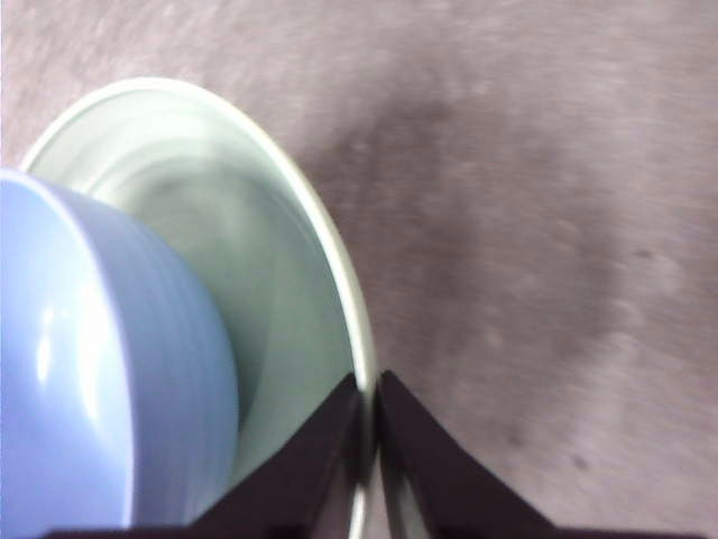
**How far does the spot at pixel x=519, y=289 lie from the point of view of this shot?
A. 11.7cm
B. 21.4cm
C. 6.4cm**
B

**How far apart, point to point, are the spot at pixel x=220, y=103 and the spot at pixel x=620, y=46?
A. 28.9cm
B. 10.3cm
C. 17.3cm**
C

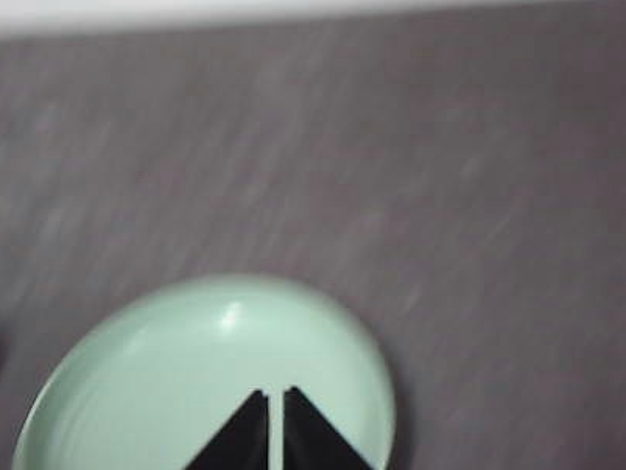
**How far does the spot at pixel x=315, y=246 lie from the point of view of this shot?
A. 49.0cm
B. 15.3cm
C. 27.4cm
D. 87.5cm**
A

**How far apart, point to point, are the spot at pixel x=165, y=403 and the spot at pixel x=372, y=391?
A. 18.6cm
B. 12.2cm**
B

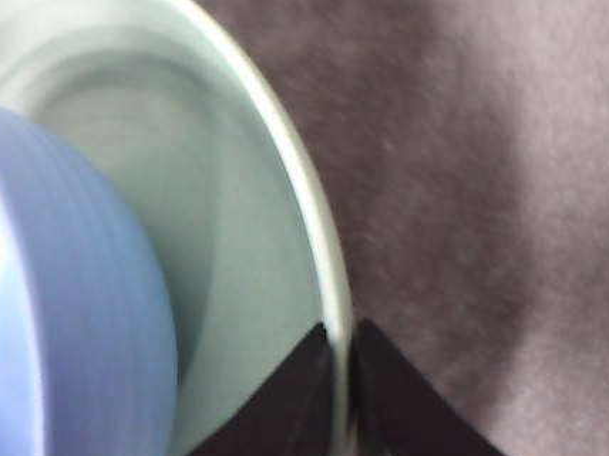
**How far does the spot at pixel x=236, y=259 lie from the point of view of this shot?
A. 21.2cm
B. 29.8cm
C. 15.1cm
D. 42.0cm**
C

**How far apart, point to point, are the spot at pixel x=124, y=395 and the spot at pixel x=229, y=162?
A. 12.2cm
B. 5.7cm
C. 2.7cm**
B

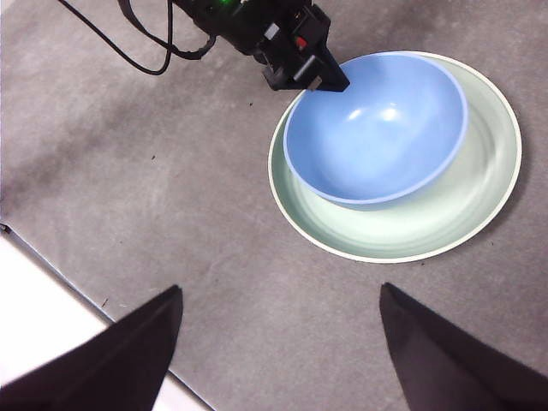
**How far does the spot at pixel x=224, y=76 lie from the point of view of this shot?
A. 96.4cm
B. 44.4cm**
B

**How far apart, point to point, are the spot at pixel x=251, y=110 and the spot at pixel x=366, y=145?
A. 13.3cm
B. 7.7cm**
A

